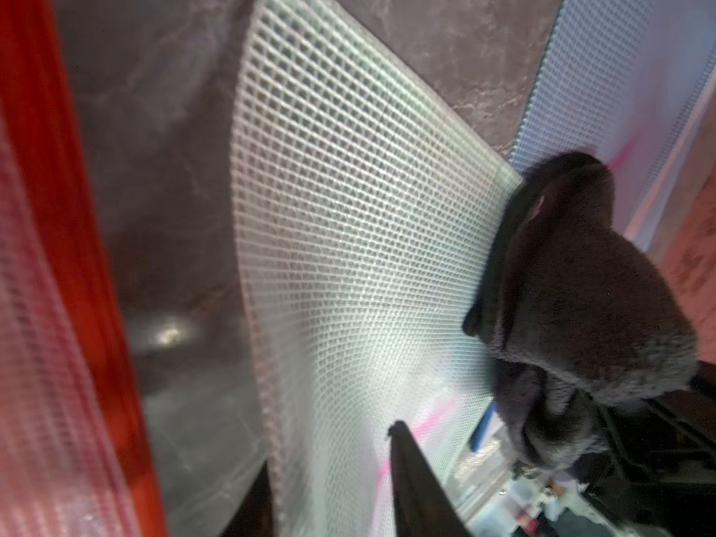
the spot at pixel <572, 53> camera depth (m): 0.138
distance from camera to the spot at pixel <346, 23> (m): 0.073
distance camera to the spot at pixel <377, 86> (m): 0.084
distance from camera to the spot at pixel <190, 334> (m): 0.085
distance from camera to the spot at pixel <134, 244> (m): 0.068
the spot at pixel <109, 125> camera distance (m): 0.058
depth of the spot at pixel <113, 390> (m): 0.070
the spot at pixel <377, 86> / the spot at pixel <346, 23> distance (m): 0.016
